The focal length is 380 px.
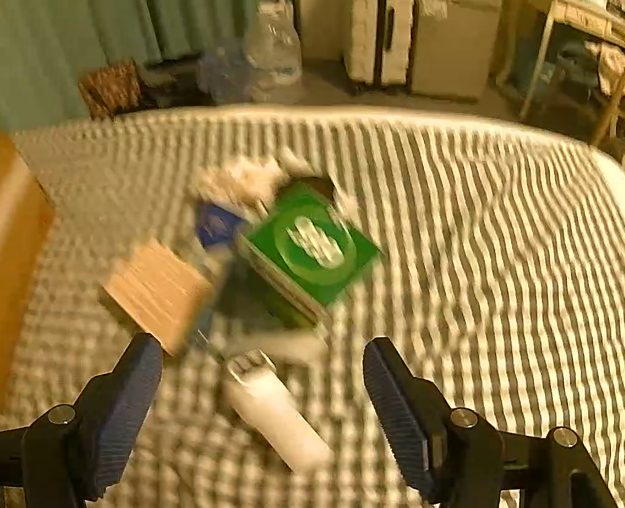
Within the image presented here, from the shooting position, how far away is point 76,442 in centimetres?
6.0

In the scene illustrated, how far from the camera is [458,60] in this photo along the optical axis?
1.452 metres

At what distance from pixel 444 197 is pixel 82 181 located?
0.445 meters

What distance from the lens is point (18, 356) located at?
289 mm

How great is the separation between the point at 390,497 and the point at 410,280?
0.197 metres

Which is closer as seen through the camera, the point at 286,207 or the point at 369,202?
the point at 286,207

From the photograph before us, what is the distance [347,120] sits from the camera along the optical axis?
467 mm

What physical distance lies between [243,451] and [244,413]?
0.116ft

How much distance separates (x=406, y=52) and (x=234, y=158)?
1.357 meters

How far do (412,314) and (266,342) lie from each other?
0.439 feet

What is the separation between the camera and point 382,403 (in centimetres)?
9.7

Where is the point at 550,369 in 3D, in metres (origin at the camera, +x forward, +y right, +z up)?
(0.295, 0.229, -0.110)

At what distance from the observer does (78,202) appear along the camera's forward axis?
15.77 inches

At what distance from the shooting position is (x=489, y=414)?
280mm

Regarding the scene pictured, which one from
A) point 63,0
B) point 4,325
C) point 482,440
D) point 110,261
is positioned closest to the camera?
point 482,440

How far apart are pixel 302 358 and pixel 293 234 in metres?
0.098

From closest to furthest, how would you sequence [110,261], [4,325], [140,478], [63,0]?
1. [140,478]
2. [4,325]
3. [110,261]
4. [63,0]

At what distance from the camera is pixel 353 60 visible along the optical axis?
148.6cm

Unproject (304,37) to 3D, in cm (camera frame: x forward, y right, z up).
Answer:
(173.2, -1.2, 112.4)

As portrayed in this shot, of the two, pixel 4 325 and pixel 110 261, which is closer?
pixel 4 325

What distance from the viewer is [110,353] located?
303 millimetres

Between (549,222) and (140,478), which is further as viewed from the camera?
(549,222)

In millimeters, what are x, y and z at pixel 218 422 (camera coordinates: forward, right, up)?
(273, -72, -135)
